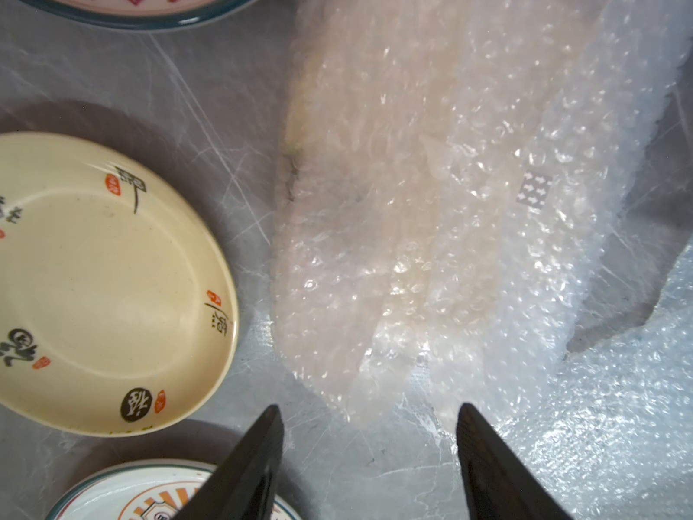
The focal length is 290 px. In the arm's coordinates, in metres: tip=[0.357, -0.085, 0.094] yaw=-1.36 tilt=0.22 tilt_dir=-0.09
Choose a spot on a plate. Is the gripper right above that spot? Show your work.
Plate: at (102, 322)
Going straight down, the gripper lands at: (363, 310)
Offset right in the picture ≈ -0.146 m
Offset up in the picture ≈ -0.002 m
Picture right, in the arm's axes = (cos(yaw), sin(yaw)) = (cos(-1.36), sin(-1.36)) = (0.209, -0.978)
Picture up, in the arm's axes = (-sin(yaw), cos(yaw)) = (0.978, 0.209)
Move = offset right × picture right + offset up × picture up = -0.146 × (0.209, -0.978) + (-0.002) × (0.978, 0.209) = (-0.032, 0.142) m
Goal = tip + move = (0.357, -0.085) + (-0.032, 0.142) = (0.325, 0.057) m
Distance to move = √((-0.032)² + 0.142²) = 0.146 m
Lined up (within 0.02 m)? 0.146 ≥ 0.02, so no
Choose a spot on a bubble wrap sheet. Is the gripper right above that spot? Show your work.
Bubble wrap sheet: at (472, 118)
Going straight down, the gripper lands at: (363, 310)
Offset right in the picture ≈ 0.055 m
Offset up in the picture ≈ 0.098 m
Picture right, in the arm's axes = (cos(yaw), sin(yaw)) = (cos(-1.36), sin(-1.36)) = (0.209, -0.978)
Picture up, in the arm's axes = (-sin(yaw), cos(yaw)) = (0.978, 0.209)
Move = offset right × picture right + offset up × picture up = 0.055 × (0.209, -0.978) + 0.098 × (0.978, 0.209) = (0.107, -0.033) m
Goal = tip + move = (0.357, -0.085) + (0.107, -0.033) = (0.464, -0.118) m
Distance to move = √(0.107² + (-0.033)²) = 0.112 m
Lined up (within 0.02 m)? 0.112 ≥ 0.02, so no
